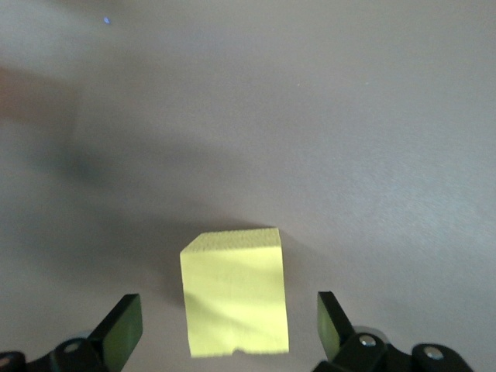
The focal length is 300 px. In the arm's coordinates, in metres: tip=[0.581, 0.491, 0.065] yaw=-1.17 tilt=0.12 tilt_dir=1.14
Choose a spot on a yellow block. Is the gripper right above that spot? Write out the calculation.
Yellow block: at (235, 291)
Spot straight below the gripper: (232, 290)
Offset right in the picture ≈ 0.002 m
Offset up in the picture ≈ -0.001 m
Picture right, in the arm's axes = (cos(yaw), sin(yaw)) = (cos(-1.17), sin(-1.17)) = (0.390, -0.921)
Picture up, in the arm's axes = (-sin(yaw), cos(yaw)) = (0.921, 0.390)
Move = offset right * picture right + offset up * picture up = 0.002 * (0.390, -0.921) + (-0.001) * (0.921, 0.390) = (0.000, -0.002) m
New position = tip + move = (0.581, 0.491) + (0.000, -0.002) = (0.581, 0.489) m
Length of the move = sqrt(0.000^2 + (-0.002)^2) = 0.002 m
Lined up (within 0.02 m)? 0.002 < 0.02, so yes
